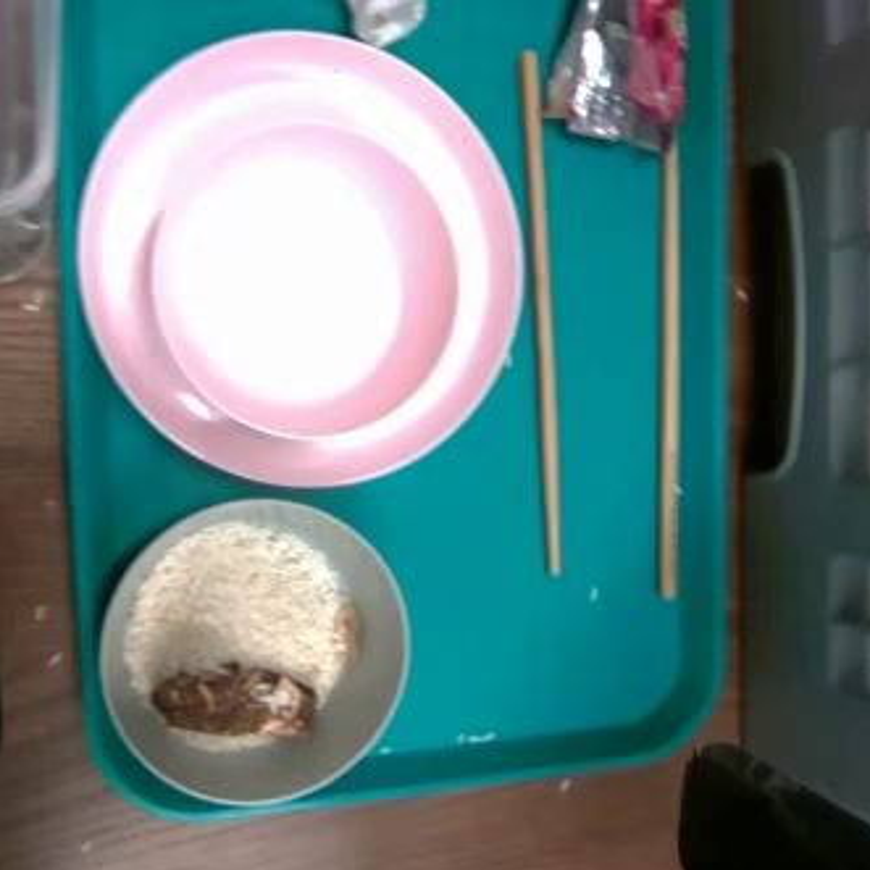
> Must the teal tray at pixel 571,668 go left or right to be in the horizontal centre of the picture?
left
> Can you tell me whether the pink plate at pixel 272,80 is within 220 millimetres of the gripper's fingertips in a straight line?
No.
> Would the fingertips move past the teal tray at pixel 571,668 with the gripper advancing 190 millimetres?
No.
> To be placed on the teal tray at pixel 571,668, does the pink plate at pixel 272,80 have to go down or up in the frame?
down
